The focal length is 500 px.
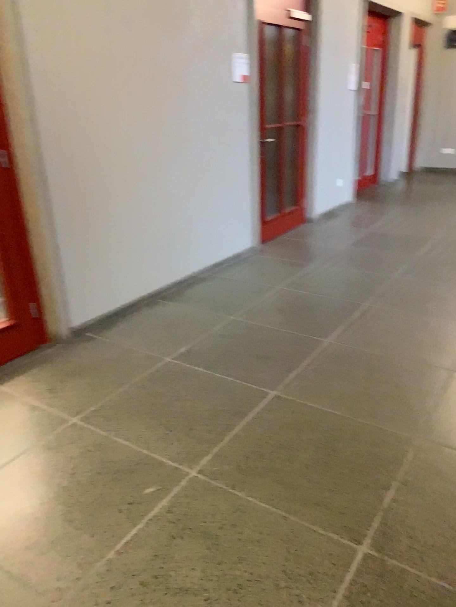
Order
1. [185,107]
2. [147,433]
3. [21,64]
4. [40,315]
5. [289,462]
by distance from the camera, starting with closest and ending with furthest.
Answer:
[289,462] → [147,433] → [21,64] → [40,315] → [185,107]

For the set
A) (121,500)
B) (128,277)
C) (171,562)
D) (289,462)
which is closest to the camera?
(171,562)

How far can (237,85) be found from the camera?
4.41m

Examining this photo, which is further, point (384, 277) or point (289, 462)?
point (384, 277)

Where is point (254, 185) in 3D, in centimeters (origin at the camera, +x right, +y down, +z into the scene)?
(27, -110, 493)

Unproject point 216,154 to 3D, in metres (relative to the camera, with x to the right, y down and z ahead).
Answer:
(-0.09, -1.22, 4.32)

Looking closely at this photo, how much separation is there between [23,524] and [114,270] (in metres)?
1.98

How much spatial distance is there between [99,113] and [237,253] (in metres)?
1.98

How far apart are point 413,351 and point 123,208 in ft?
6.81

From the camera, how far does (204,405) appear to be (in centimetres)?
242

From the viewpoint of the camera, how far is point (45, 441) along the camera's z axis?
7.19ft

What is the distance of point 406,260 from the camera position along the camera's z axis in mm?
4375

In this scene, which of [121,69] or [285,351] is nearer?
[285,351]

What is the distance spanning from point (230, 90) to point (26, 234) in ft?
7.72

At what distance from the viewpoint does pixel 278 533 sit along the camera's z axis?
1689 millimetres

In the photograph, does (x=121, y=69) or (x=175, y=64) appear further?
(x=175, y=64)

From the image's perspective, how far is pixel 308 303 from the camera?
3.56 metres

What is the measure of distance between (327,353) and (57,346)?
161 cm

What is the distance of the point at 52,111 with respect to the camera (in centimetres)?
285

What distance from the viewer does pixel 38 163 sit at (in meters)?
2.80

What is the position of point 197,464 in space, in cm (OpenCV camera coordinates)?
(-12, 67, 202)

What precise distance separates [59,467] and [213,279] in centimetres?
231

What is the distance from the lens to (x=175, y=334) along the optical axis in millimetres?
3158
